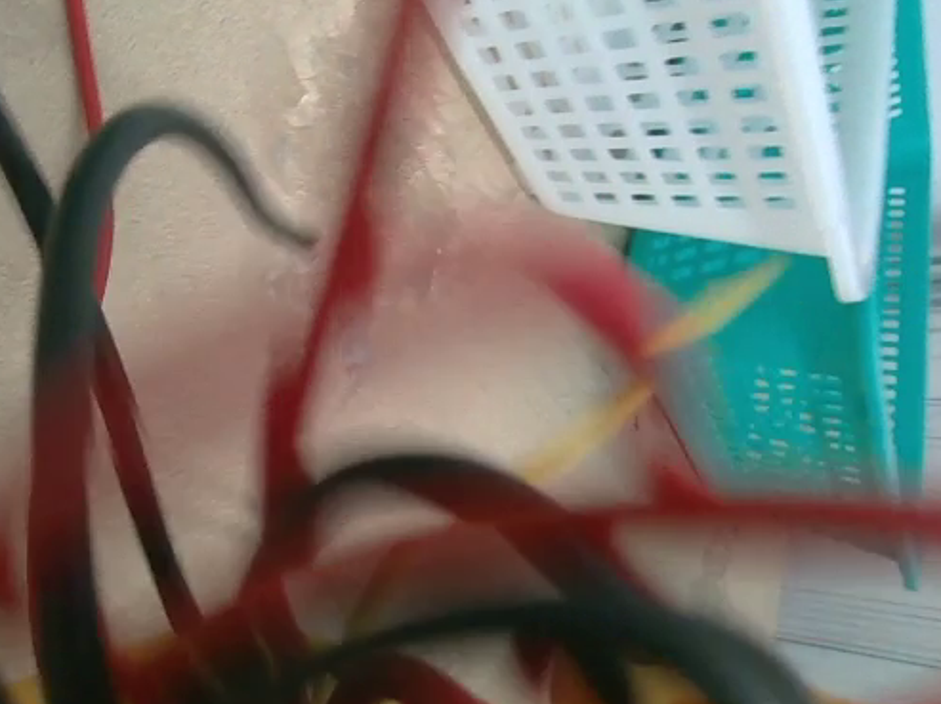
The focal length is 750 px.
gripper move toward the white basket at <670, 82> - 3 inches to the right, 2 inches up, 5 inches forward
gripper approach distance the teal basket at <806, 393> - 8 inches
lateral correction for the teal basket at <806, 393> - right
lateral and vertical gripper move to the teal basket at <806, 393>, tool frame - 7 inches to the right, 2 inches down
